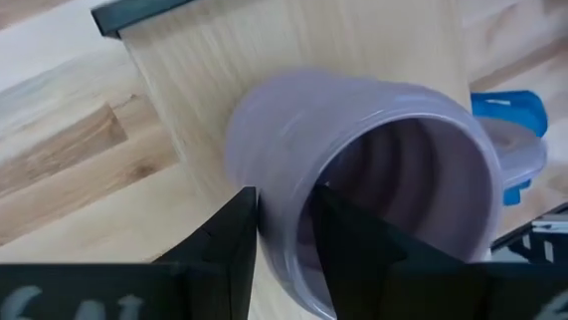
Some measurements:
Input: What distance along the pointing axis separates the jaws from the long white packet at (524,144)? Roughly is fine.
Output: Not in this picture.
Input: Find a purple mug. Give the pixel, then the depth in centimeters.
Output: (369,180), 16 centimetres
